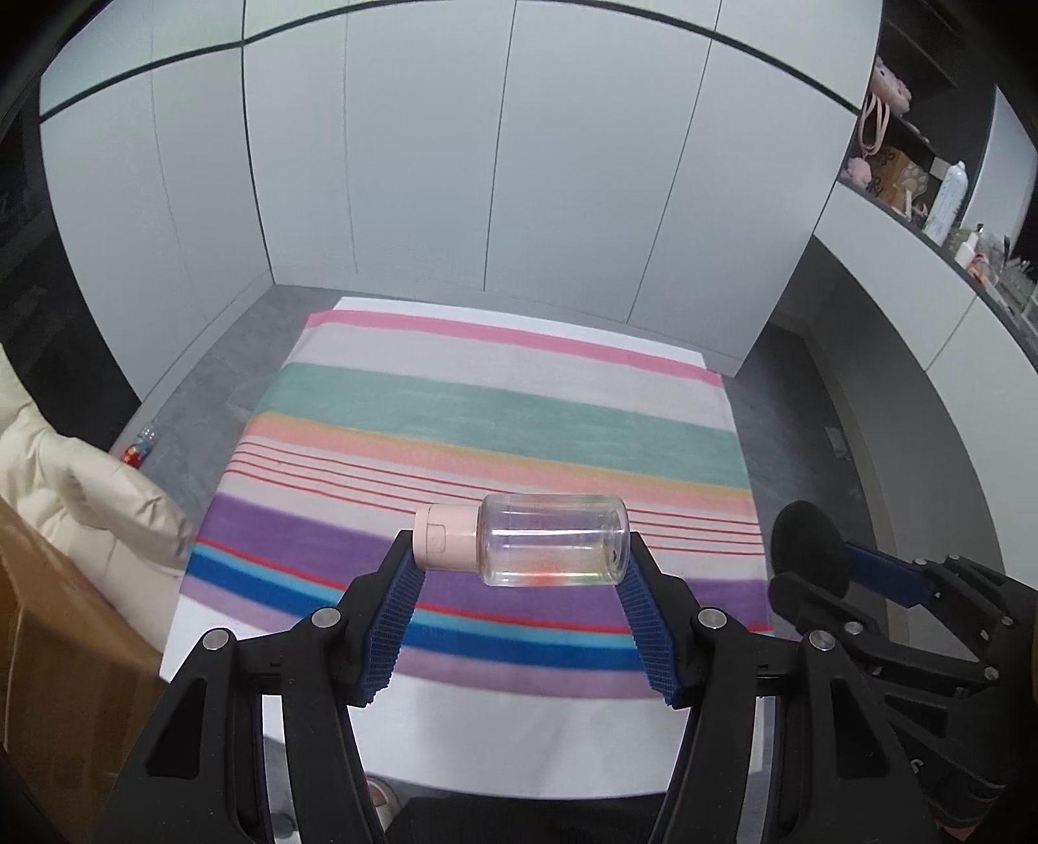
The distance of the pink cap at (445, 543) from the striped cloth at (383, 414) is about 327 millimeters.
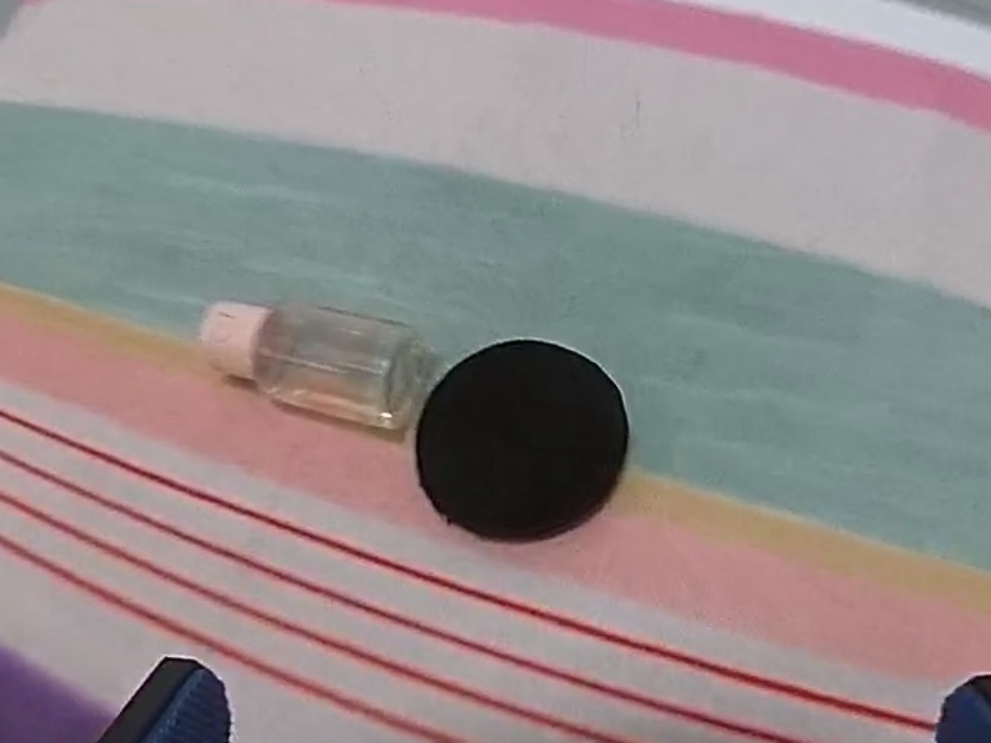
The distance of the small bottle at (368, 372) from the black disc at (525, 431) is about 45 millimeters.
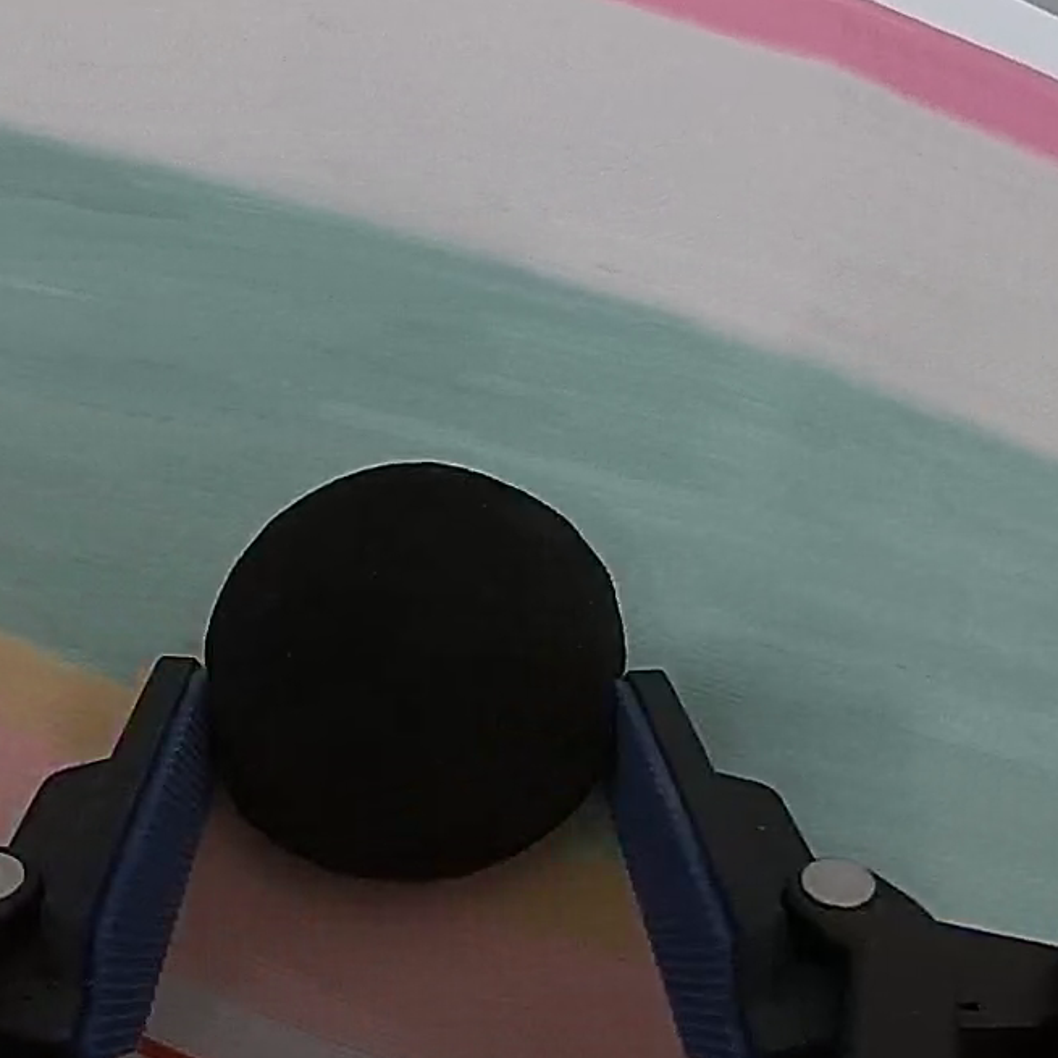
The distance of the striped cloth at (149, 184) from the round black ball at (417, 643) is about 98 millimeters.
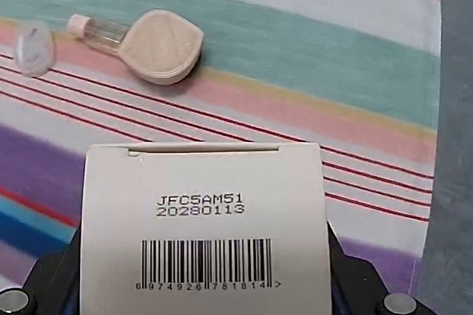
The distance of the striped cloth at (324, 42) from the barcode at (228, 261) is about 335 millimeters.
